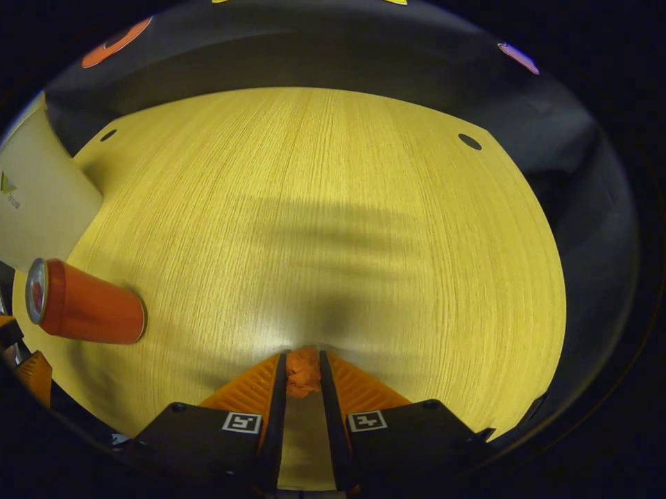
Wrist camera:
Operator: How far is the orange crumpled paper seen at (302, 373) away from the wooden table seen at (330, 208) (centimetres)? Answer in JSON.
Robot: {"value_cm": 16.0}
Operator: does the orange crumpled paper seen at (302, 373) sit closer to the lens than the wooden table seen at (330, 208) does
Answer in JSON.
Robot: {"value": true}
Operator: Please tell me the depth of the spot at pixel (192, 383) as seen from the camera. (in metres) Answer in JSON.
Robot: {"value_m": 0.123}
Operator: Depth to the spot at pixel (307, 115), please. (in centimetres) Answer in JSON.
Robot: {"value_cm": 28.5}
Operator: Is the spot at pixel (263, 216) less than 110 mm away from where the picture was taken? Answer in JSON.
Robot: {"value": false}
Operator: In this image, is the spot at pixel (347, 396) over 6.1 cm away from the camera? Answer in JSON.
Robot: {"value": true}
